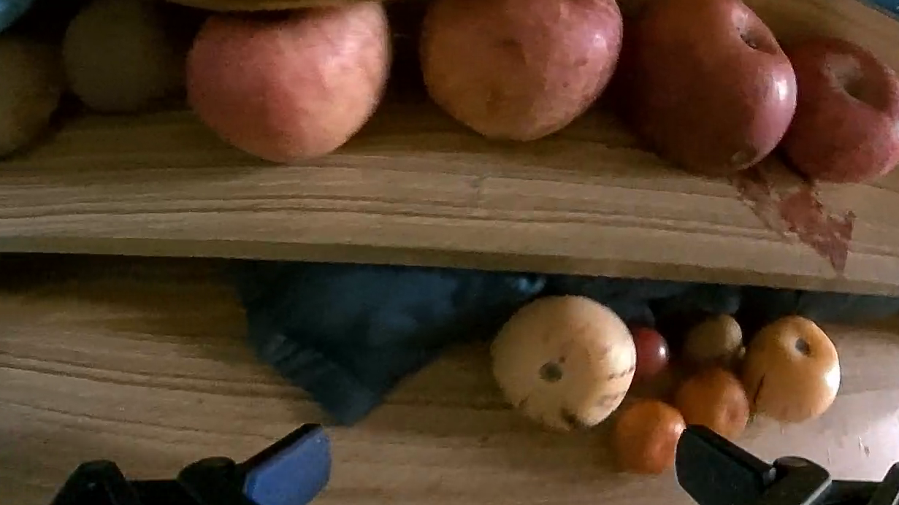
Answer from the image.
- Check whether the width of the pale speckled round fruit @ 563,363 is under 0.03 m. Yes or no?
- no
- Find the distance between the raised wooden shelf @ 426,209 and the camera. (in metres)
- 0.166 m
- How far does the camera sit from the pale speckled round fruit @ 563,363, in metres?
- 0.179 m
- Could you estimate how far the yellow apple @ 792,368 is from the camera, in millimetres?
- 200 mm
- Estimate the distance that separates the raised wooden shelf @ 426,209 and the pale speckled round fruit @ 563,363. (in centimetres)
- 6.7 cm
